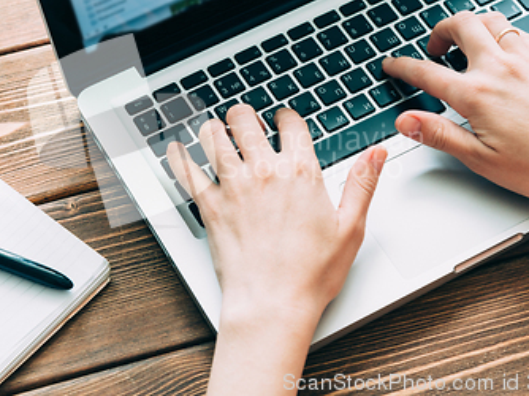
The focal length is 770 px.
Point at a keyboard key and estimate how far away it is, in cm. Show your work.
Location: (371, 130)
Edge pixels: (317, 157), (436, 99)
Size in the image = √((436 - 317)² + (157 - 99)²) = 132 px
Actual size ≈ 8.2 cm
Distance = focal length × actual size / size in the image = 770 × 8.2 / 132 = 47.8 cm
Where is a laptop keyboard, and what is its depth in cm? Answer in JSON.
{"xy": [344, 64], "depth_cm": 50.0}
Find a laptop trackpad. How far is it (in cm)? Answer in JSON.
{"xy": [439, 209], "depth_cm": 45.7}
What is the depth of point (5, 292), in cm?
46.8
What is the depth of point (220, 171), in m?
0.462
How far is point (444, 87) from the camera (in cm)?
47.1
